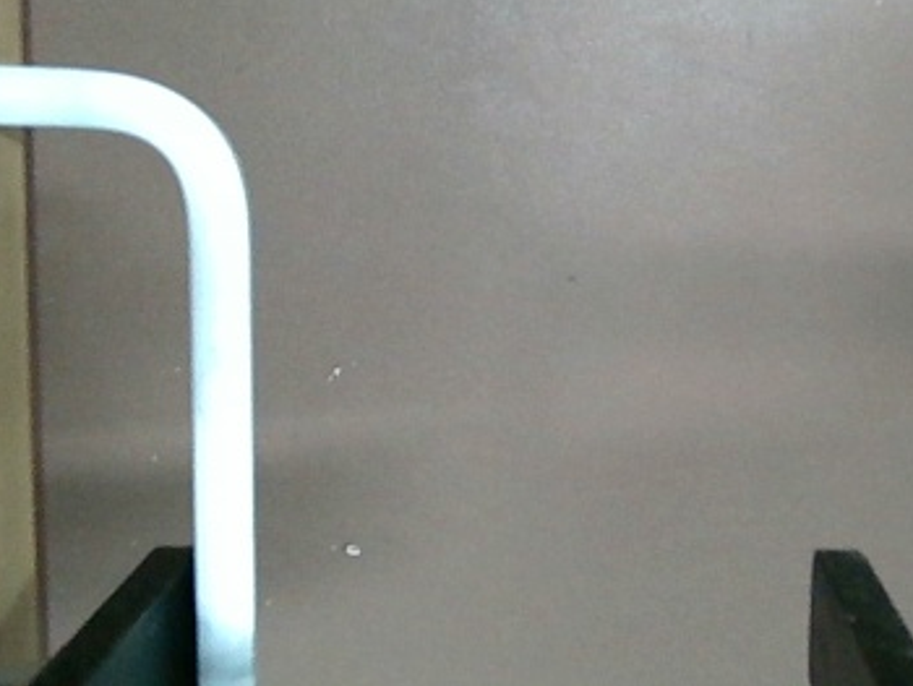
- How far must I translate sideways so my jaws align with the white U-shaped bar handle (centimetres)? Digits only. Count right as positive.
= -5.7
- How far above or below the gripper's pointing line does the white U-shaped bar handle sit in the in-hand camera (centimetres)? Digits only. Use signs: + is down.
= -8.3
